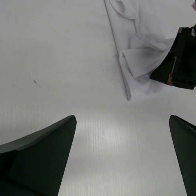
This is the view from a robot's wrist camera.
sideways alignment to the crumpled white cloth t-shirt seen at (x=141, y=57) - Right: 5.2 centimetres
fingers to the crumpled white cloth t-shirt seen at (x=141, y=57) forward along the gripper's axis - 22.5 centimetres
